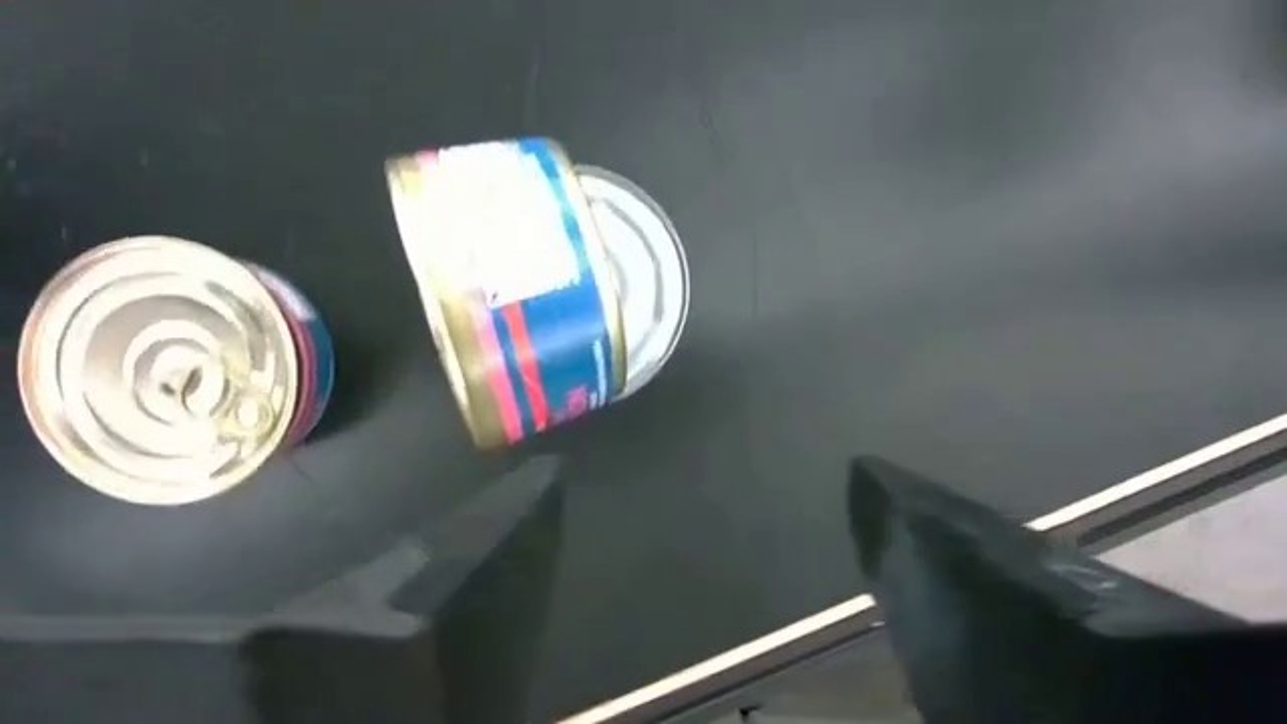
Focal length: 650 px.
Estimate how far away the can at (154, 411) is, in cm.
21.7
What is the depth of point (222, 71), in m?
0.25
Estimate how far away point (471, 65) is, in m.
0.26
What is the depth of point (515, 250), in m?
0.16
